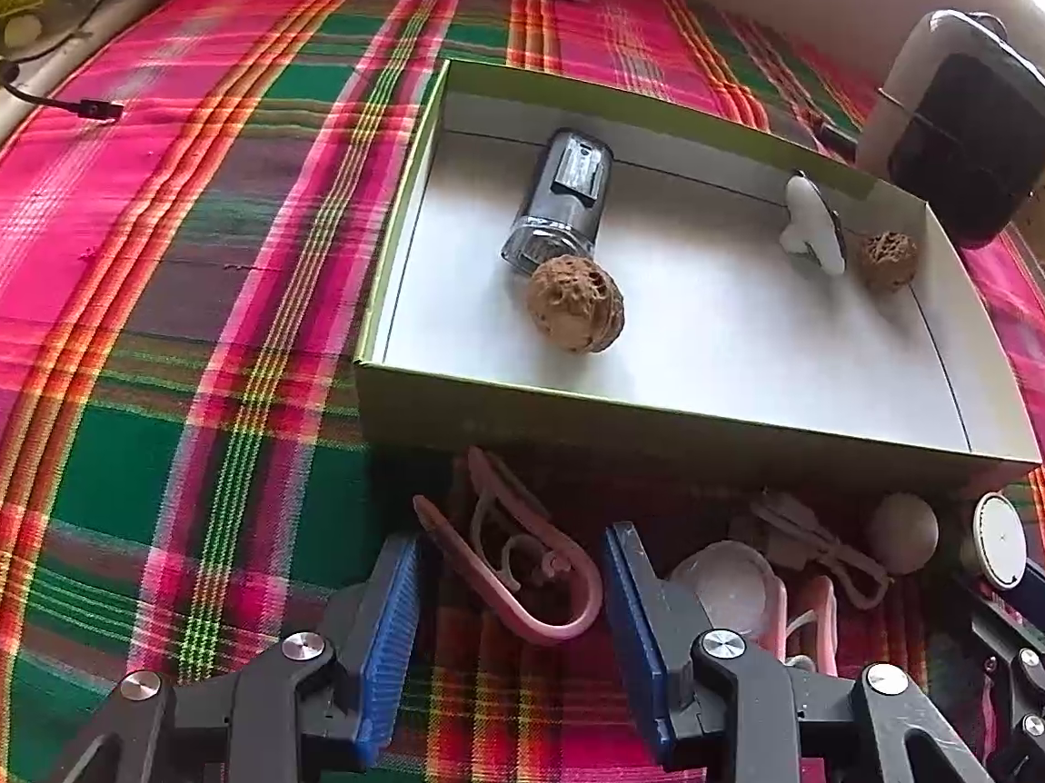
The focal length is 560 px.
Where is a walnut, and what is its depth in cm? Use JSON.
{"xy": [574, 301], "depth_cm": 14.6}
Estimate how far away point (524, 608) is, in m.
0.13
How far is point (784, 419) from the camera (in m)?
0.17
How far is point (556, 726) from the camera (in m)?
0.12
